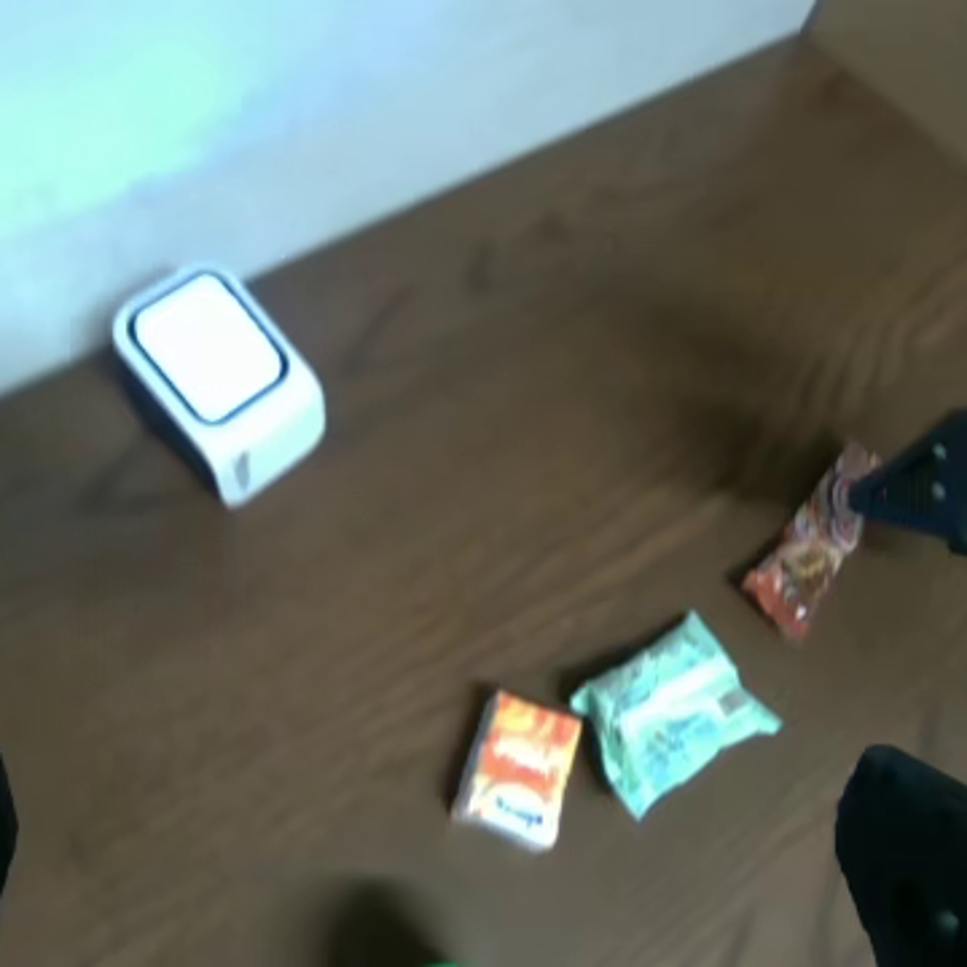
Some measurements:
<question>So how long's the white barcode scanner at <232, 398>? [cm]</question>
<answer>13.8</answer>
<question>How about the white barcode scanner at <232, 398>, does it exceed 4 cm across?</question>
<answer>Yep.</answer>
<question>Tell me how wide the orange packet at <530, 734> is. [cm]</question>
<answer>5.5</answer>
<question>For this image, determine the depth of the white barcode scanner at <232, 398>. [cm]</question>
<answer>52.5</answer>
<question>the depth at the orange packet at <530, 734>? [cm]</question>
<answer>48.8</answer>
